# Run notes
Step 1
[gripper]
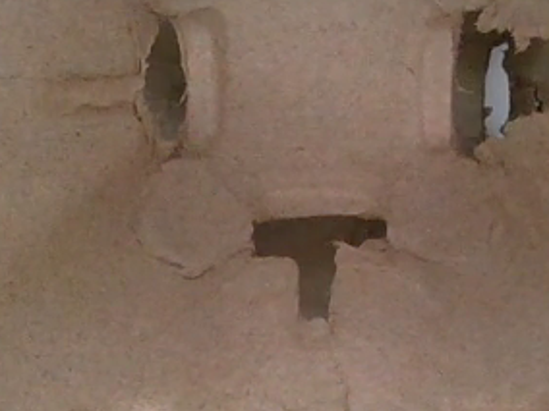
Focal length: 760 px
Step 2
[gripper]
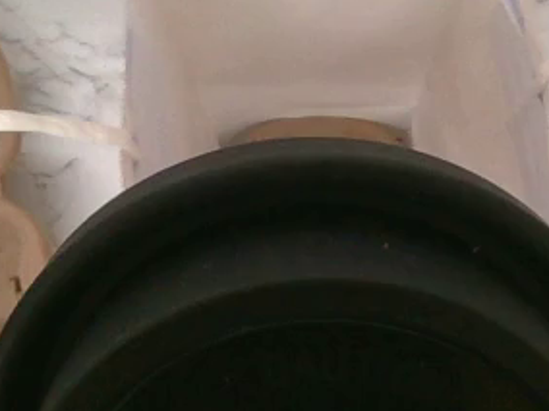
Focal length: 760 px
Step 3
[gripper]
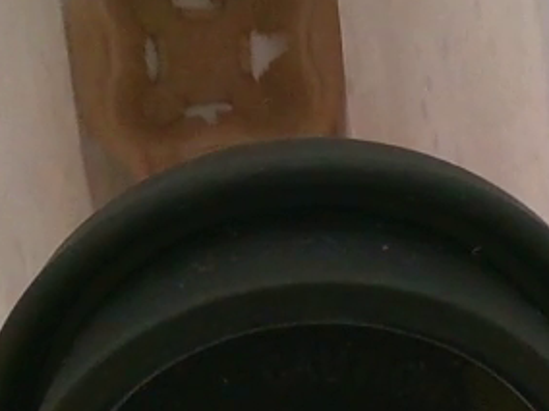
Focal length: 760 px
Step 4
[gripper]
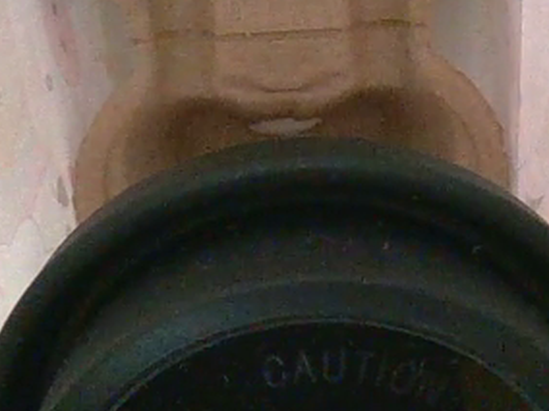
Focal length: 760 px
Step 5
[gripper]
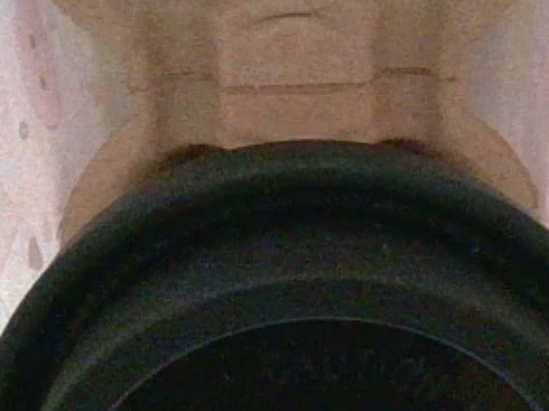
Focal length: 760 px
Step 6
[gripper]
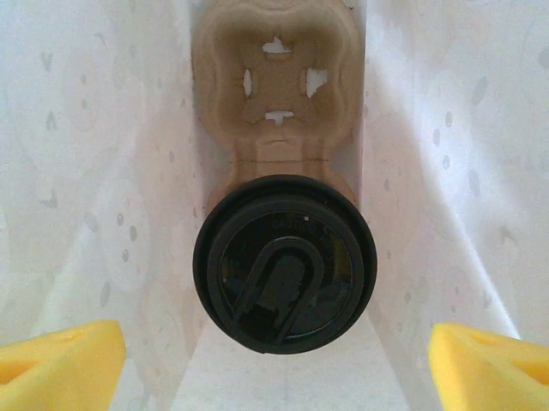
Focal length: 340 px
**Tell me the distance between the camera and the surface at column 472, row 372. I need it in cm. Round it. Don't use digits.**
Seven centimetres.

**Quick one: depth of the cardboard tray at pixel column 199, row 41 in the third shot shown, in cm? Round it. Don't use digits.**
Thirty-four centimetres.

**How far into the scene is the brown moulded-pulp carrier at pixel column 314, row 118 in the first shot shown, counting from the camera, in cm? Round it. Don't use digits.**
Twelve centimetres.

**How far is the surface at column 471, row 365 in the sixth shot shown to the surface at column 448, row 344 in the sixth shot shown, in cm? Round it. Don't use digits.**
One centimetre.

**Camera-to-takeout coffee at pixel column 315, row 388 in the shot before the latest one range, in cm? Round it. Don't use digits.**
Eight centimetres.

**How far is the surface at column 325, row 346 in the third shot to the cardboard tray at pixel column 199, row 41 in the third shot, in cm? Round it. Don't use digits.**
Twenty-eight centimetres.

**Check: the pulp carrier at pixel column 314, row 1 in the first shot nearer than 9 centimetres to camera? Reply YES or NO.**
NO.

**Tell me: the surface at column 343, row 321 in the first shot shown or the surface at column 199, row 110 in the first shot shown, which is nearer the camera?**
The surface at column 343, row 321 in the first shot shown.

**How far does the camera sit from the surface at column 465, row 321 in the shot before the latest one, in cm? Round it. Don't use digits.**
Seven centimetres.

